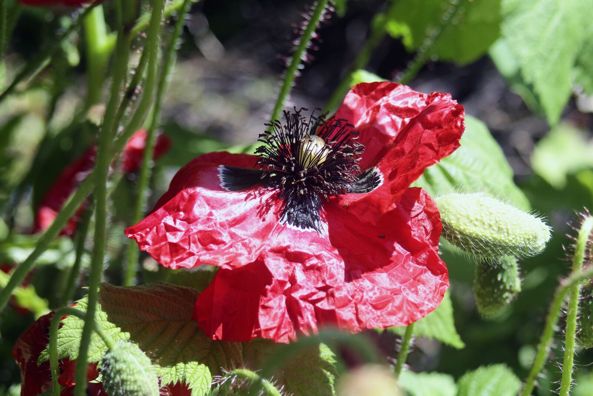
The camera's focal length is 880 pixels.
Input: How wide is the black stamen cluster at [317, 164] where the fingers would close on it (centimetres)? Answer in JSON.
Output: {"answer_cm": 2.5}
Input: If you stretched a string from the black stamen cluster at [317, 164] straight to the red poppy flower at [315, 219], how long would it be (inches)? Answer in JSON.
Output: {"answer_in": 0.8}
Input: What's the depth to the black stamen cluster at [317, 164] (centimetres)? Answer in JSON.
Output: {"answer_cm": 21.7}
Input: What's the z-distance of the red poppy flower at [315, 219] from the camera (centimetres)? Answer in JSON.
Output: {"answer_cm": 20.1}
